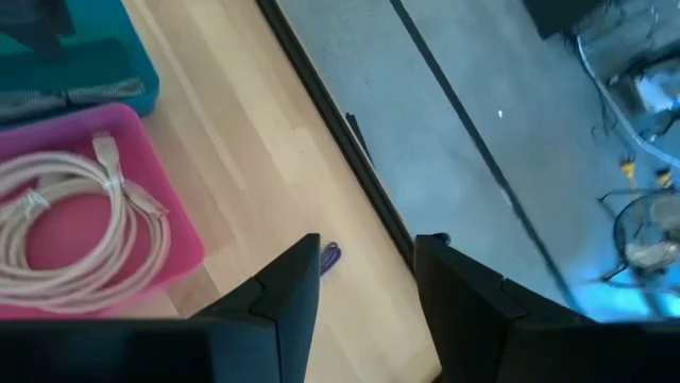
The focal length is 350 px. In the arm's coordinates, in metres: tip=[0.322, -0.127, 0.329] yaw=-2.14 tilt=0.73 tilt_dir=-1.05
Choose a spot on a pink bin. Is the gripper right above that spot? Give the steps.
Pink bin: pixel (69, 228)
Going straight down, the gripper lands at: (237, 276)
Gap right in the picture: about -0.175 m
Gap up in the picture: about 0.046 m
Picture right, in the arm's axes = (cos(yaw), sin(yaw)) = (cos(-2.14), sin(-2.14)) = (-0.539, -0.842)
Picture up, in the arm's axes = (-sin(yaw), cos(yaw)) = (0.842, -0.539)
Move = gap right * picture right + gap up * picture up = -0.175 * (-0.539, -0.842) + 0.046 * (0.842, -0.539) = (0.133, 0.123) m
Goal = tip + move = (0.322, -0.127) + (0.133, 0.123) = (0.455, -0.004) m
Length of the move = sqrt(0.133^2 + 0.123^2) = 0.181 m
Lined up (within 0.02 m)? 0.181 >= 0.02, so no
